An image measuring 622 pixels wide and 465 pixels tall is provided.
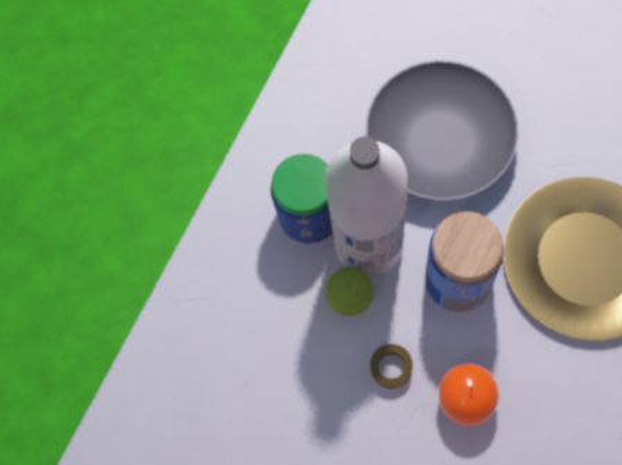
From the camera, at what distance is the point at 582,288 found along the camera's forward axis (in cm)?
122.5

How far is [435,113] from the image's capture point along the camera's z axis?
1.312m

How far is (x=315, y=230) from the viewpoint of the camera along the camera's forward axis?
1220 mm

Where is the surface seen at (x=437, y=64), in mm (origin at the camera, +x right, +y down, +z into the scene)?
(167, -223, 1292)

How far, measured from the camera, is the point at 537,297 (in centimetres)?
121.9

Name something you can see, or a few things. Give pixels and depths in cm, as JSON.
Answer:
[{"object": "plate", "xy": [589, 258], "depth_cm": 123.6}, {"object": "bottle", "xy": [367, 205], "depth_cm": 102.1}, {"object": "jar", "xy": [463, 261], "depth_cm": 109.6}, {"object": "bowl", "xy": [445, 127], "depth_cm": 130.5}]

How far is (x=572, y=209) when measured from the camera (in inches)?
49.43

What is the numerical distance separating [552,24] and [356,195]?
0.509 metres

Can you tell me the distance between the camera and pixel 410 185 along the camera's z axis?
1.263m

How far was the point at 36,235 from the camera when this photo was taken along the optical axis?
2041 mm

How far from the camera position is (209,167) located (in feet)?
6.760

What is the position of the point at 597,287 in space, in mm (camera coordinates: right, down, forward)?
(360, 69, 1224)
